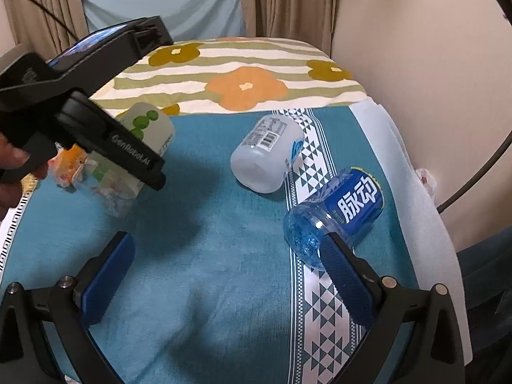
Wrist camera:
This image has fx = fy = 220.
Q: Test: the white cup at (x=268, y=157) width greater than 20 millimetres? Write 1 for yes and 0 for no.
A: 1
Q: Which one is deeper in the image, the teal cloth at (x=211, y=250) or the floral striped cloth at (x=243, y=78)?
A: I think the floral striped cloth.
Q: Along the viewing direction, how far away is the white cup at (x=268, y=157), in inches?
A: Approximately 8.0 inches.
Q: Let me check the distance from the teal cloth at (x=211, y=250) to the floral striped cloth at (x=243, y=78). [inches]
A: About 27.4 inches, straight-line.
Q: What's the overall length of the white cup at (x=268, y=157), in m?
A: 0.092 metres.
